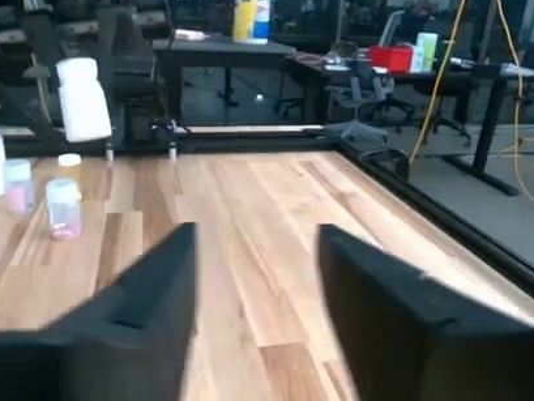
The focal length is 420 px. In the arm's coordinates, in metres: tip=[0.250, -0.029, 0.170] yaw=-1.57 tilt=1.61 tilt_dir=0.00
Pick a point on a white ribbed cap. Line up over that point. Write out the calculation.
White ribbed cap: pixel (77, 69)
Spot straight below the gripper: below the image
Gap right in the image ~ -0.144 m
Gap up in the image ~ 0.290 m
Image right, in the arm's axes = (cos(yaw), sin(yaw)) = (cos(-1.57), sin(-1.57)) = (0.001, -1.000)
Image up, in the arm's axes = (-sin(yaw), cos(yaw)) = (1.000, 0.001)
Move = gap right * image right + gap up * image up = -0.144 * (0.001, -1.000) + 0.290 * (1.000, 0.001) = (0.290, 0.144) m
New position = tip + move = (0.250, -0.029) + (0.290, 0.144) = (0.540, 0.115) m
Length of the move = sqrt(0.290**2 + 0.144**2) = 0.324 m
Lined up before moving (within 0.02 m)? 0.324 >= 0.02, so no
